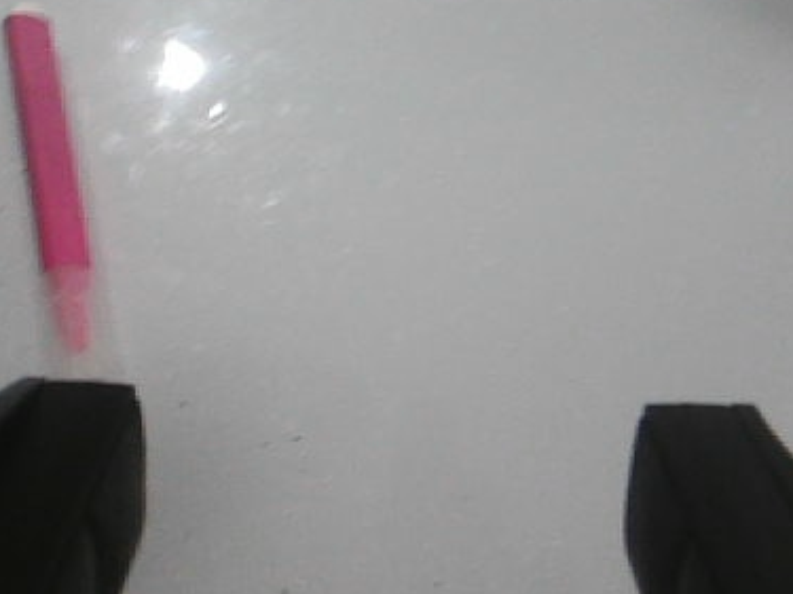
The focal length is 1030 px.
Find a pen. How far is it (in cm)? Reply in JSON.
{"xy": [53, 182], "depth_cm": 32.4}
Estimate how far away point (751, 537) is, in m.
0.087
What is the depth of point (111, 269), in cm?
32.7
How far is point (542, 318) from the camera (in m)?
0.322
